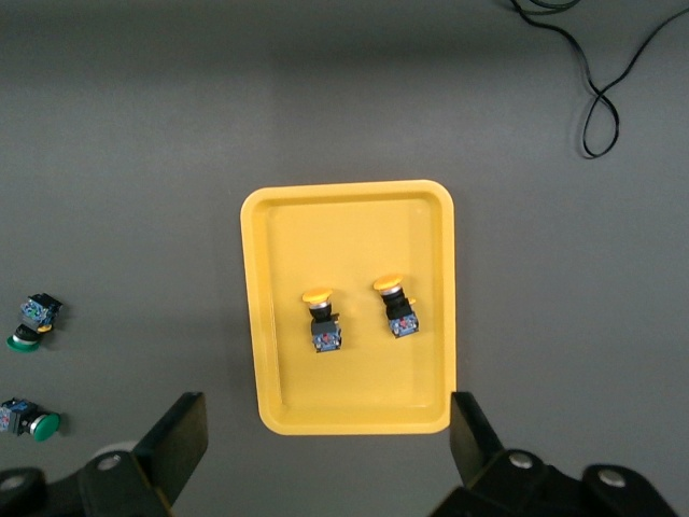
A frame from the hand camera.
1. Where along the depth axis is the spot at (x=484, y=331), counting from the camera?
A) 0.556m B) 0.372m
A) 0.556m
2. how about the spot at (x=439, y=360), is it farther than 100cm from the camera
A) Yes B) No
B) No
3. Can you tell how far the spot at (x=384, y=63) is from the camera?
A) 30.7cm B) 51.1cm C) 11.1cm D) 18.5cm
B) 51.1cm
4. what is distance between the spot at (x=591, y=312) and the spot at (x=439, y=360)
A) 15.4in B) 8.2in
B) 8.2in
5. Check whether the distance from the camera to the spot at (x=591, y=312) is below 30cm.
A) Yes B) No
B) No
